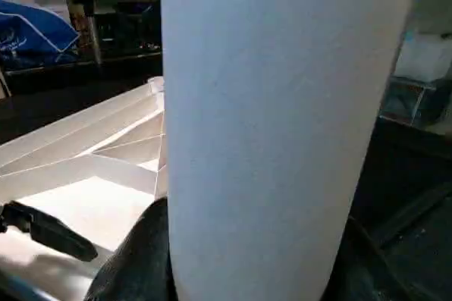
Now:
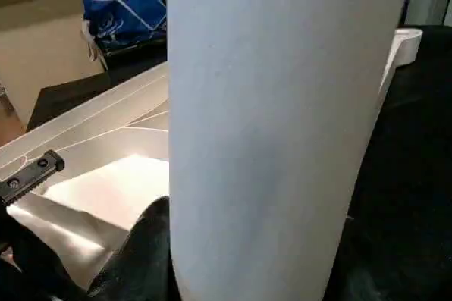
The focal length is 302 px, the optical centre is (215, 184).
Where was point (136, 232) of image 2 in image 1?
on the gripper
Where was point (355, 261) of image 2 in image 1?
on the gripper
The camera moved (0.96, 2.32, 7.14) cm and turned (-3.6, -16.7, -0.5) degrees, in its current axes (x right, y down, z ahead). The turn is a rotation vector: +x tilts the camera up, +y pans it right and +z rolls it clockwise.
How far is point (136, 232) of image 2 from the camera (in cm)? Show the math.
In image 1: it moves with the camera, so can't triangulate
Depth ≈ 7.1 cm
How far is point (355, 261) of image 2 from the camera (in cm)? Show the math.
In image 1: it moves with the camera, so can't triangulate
Depth ≈ 6.7 cm
